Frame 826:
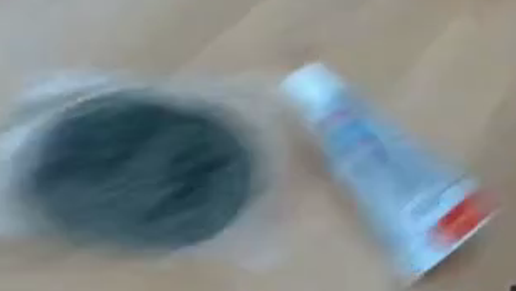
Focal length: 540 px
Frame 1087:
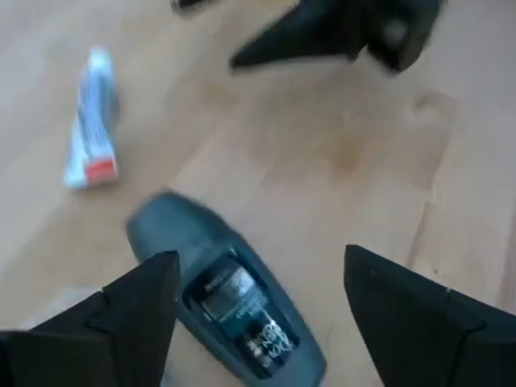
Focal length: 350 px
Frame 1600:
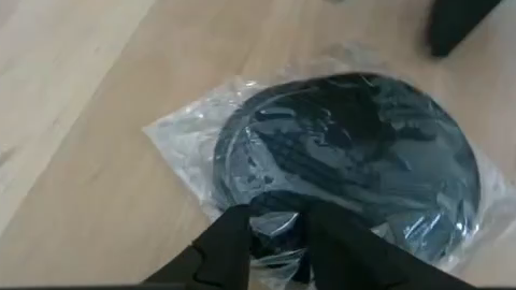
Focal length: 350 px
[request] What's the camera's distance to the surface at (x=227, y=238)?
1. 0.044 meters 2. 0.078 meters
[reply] 2
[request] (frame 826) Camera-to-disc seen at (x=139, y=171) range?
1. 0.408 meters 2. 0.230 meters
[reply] 2
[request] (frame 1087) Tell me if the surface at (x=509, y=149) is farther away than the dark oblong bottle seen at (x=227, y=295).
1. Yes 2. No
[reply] 1
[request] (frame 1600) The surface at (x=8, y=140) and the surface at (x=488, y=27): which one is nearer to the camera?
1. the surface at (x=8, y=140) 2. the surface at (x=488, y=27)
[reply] 1
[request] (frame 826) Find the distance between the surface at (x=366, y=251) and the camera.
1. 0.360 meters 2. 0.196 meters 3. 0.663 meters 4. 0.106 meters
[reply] 2
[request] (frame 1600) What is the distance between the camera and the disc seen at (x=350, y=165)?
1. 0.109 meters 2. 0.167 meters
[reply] 1
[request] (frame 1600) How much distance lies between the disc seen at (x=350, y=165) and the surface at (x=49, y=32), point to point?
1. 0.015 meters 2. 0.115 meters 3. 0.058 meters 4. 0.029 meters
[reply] 2
